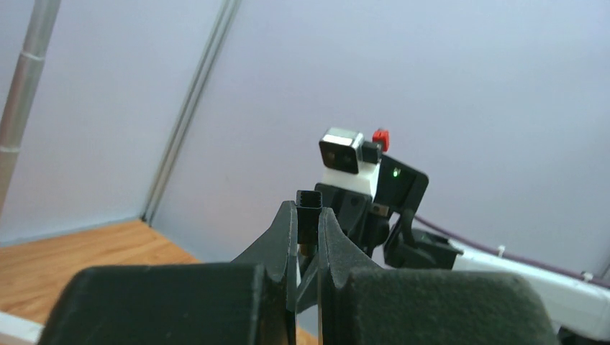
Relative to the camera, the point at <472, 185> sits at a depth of sixty-seven centimetres.
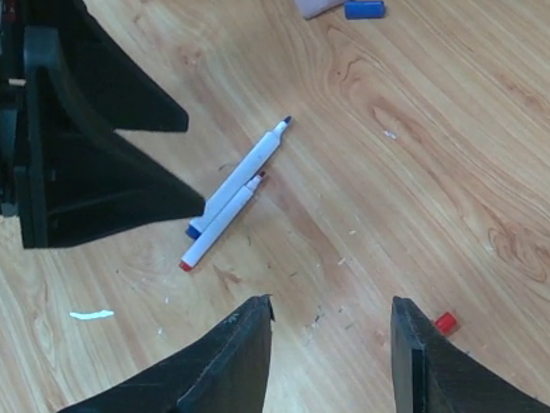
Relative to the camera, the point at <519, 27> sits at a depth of forty centimetres.
